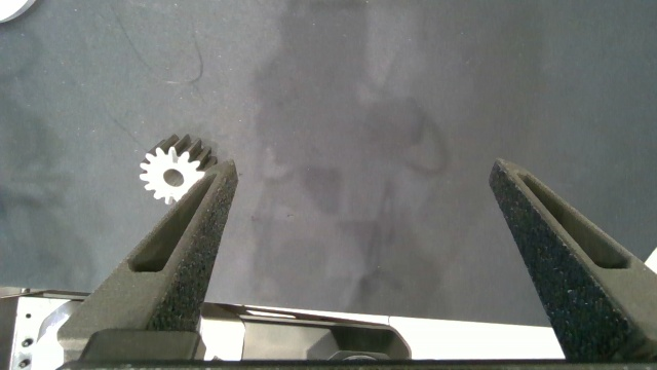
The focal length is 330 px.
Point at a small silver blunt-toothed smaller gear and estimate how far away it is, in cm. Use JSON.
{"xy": [179, 159], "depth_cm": 24.6}
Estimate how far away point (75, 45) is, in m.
0.237
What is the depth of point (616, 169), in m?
0.297
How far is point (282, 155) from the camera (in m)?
0.281
